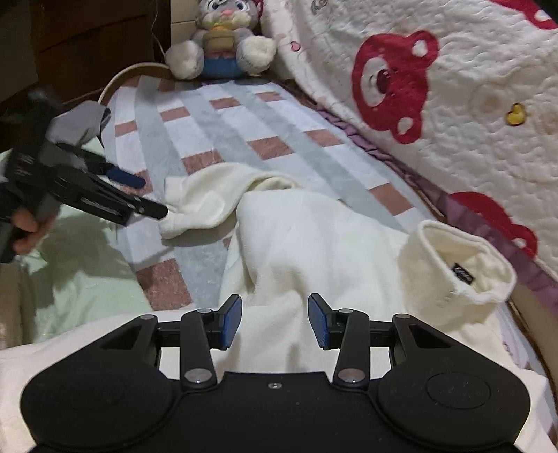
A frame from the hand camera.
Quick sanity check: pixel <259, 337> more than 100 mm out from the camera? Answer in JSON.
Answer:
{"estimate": true}
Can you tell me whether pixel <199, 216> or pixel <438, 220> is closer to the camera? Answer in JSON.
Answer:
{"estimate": "pixel <199, 216>"}
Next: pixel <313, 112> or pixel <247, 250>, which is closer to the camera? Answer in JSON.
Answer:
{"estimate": "pixel <247, 250>"}
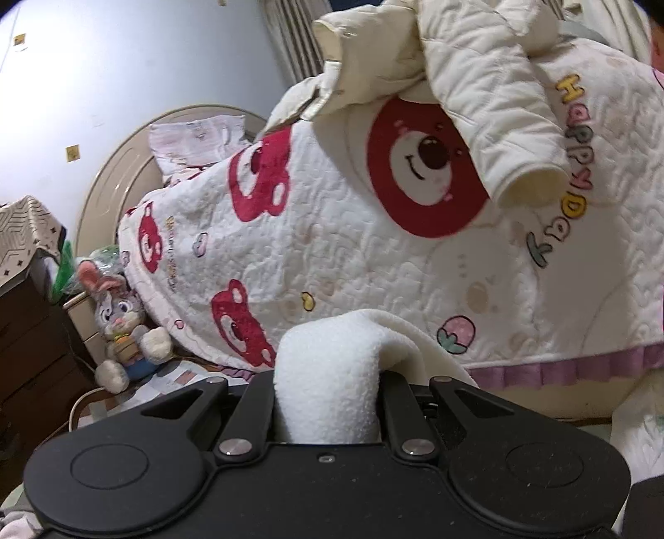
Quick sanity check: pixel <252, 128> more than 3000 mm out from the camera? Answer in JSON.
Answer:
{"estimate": false}
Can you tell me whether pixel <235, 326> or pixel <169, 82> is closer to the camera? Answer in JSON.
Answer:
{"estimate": "pixel <235, 326>"}
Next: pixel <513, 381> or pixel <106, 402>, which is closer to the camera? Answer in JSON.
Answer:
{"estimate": "pixel <513, 381>"}
